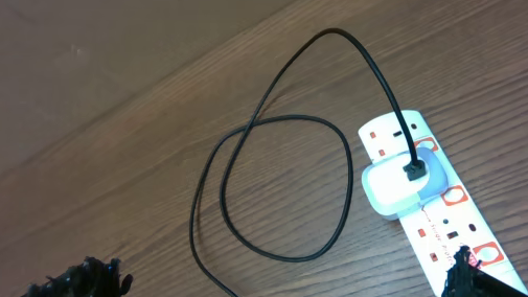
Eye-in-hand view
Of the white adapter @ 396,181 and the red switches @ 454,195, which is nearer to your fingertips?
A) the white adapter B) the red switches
A) the white adapter
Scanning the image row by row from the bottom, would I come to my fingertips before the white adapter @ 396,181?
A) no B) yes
B) yes
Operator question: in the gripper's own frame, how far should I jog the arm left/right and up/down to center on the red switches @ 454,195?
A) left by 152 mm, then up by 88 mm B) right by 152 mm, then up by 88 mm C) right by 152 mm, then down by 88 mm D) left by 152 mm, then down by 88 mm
C) right by 152 mm, then down by 88 mm
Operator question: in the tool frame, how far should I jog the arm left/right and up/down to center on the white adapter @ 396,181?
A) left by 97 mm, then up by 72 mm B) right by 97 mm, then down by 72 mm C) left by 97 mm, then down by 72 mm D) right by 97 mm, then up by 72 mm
B) right by 97 mm, then down by 72 mm
